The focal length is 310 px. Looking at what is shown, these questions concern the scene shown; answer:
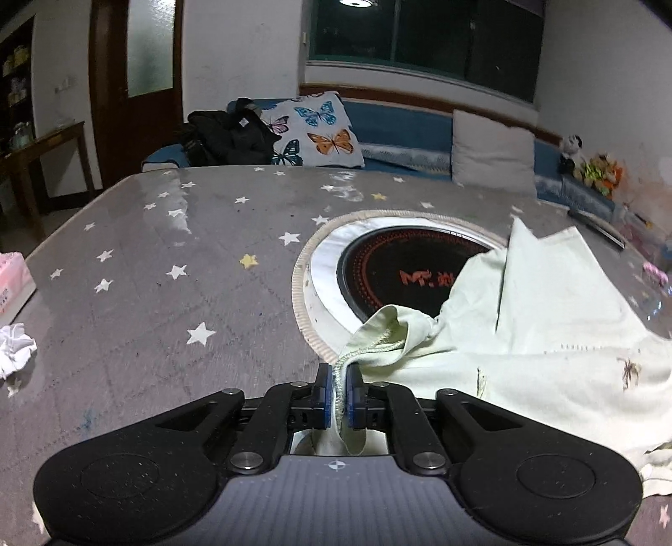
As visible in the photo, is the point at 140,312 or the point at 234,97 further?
the point at 234,97

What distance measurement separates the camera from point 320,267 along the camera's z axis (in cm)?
32.2

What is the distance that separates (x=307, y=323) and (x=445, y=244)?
22.8 centimetres

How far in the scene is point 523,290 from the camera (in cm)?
28.7

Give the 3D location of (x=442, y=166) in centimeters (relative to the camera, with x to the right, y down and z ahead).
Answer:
(65.6, -81.3, 179.5)

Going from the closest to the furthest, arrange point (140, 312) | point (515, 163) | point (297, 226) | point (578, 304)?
point (140, 312) → point (578, 304) → point (297, 226) → point (515, 163)

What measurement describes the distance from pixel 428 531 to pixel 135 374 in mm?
230

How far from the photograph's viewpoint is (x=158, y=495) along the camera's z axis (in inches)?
1.69

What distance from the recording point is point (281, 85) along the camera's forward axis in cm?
165.1

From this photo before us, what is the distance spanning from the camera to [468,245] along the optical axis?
0.391 metres

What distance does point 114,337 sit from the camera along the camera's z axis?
0.716 feet

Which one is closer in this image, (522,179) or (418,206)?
(418,206)

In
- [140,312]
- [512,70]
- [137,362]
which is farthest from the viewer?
[512,70]

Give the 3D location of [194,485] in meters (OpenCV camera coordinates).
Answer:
(-0.028, 0.037, 0.048)

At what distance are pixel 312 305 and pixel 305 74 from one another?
8.216ft

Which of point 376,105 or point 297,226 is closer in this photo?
point 297,226

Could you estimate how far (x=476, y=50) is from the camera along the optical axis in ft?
6.294

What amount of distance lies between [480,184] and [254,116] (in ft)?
4.428

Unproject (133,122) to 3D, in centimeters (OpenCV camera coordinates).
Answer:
(-165.1, -137.6, 181.9)

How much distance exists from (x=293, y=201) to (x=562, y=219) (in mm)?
559

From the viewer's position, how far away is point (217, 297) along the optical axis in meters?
0.270

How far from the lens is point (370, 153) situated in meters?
1.769

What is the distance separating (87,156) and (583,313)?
300.1 cm
